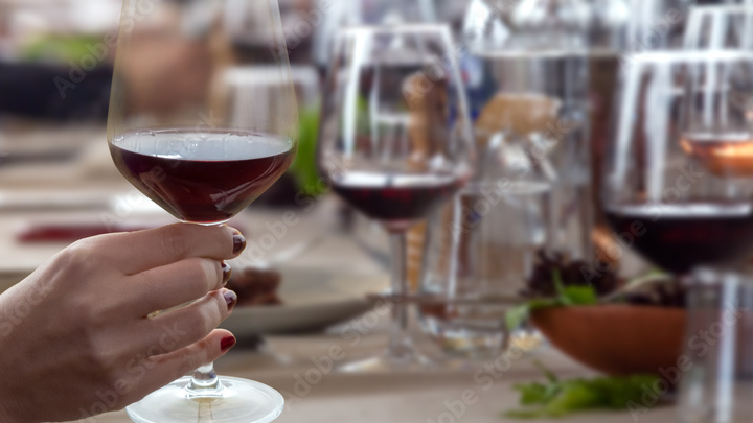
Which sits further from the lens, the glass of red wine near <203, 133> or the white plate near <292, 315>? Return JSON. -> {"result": "white plate"}
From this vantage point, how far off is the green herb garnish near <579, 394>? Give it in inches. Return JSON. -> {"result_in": 35.3}
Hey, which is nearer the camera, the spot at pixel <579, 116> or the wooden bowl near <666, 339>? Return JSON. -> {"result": "wooden bowl near <666, 339>"}
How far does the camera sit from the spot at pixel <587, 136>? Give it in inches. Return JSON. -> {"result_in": 43.4}
